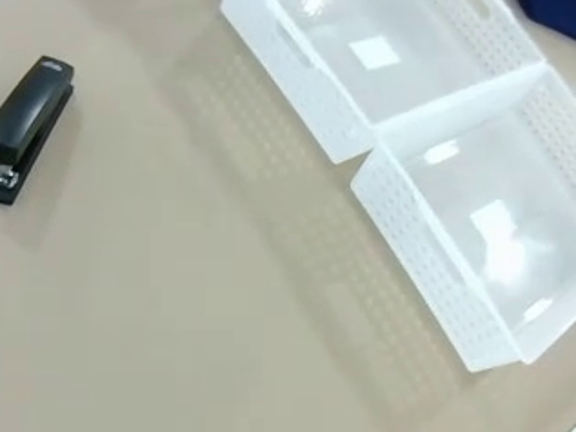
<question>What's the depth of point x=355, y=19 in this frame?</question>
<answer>690 millimetres.</answer>
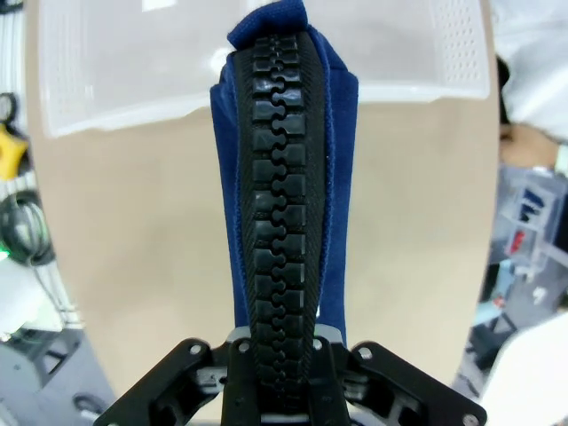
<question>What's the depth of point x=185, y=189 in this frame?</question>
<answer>344 millimetres.</answer>
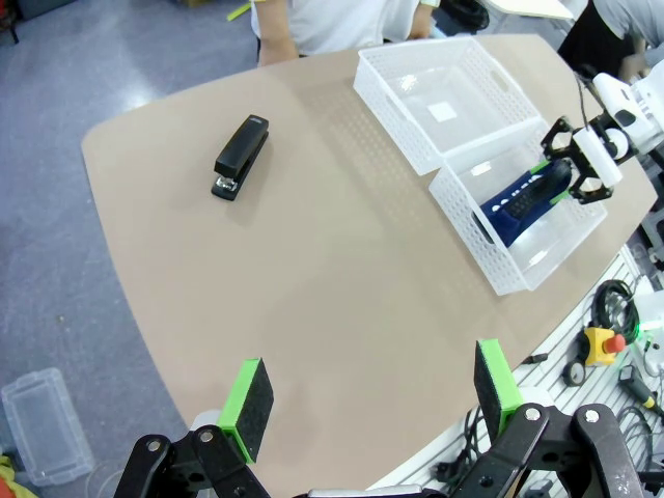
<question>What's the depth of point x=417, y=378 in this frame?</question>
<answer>446 millimetres.</answer>
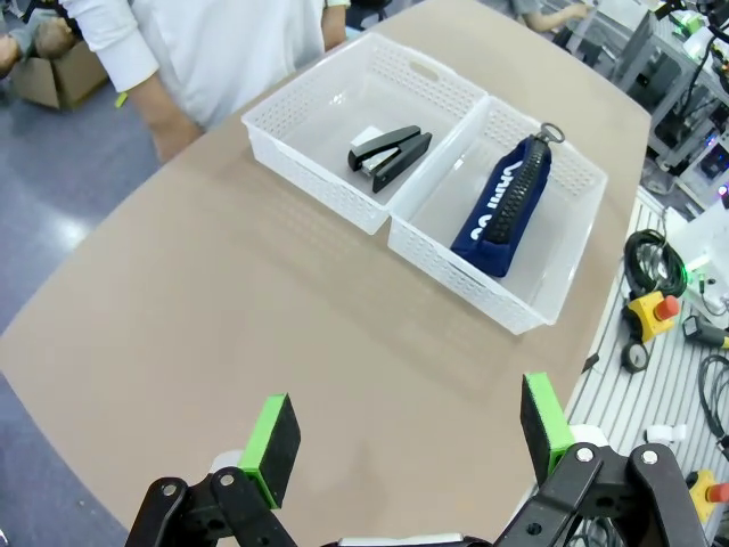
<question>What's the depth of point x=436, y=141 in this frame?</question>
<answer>592 millimetres.</answer>
